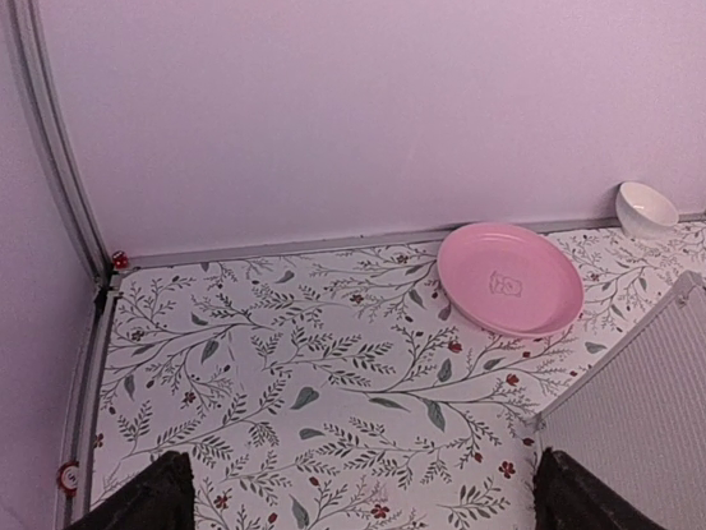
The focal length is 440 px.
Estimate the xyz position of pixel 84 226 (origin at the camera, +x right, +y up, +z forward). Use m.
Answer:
(-0.342, 0.048, 0.484)

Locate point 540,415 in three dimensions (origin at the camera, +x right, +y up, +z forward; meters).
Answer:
(0.167, -0.135, 0.349)

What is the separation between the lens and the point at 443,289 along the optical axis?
0.530 meters

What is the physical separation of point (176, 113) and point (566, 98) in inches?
19.38

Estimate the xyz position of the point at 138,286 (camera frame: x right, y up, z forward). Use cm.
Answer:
(-27.0, -2.8, 50.3)

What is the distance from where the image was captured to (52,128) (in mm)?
389

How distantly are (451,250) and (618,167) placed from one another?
0.350 metres

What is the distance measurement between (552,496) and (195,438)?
0.368 metres

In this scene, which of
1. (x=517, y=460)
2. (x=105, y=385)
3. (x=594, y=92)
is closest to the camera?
(x=517, y=460)

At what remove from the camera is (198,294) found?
0.502 meters

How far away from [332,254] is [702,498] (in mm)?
479

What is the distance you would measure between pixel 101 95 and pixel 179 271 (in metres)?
0.238

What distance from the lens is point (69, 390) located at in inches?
16.85

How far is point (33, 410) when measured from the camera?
345mm

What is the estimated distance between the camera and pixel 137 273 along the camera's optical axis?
1.698 ft

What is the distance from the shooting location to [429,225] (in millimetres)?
628

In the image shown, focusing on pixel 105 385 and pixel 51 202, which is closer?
pixel 105 385

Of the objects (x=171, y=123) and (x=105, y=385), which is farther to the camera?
(x=171, y=123)

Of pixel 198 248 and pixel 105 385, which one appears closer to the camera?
pixel 105 385

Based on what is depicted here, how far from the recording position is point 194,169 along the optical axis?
0.489 m

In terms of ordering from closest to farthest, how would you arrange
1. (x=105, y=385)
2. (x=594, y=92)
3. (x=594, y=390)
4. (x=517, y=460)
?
(x=594, y=390) → (x=517, y=460) → (x=105, y=385) → (x=594, y=92)

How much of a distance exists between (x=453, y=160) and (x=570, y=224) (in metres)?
0.251

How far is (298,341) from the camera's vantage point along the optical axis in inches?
18.30
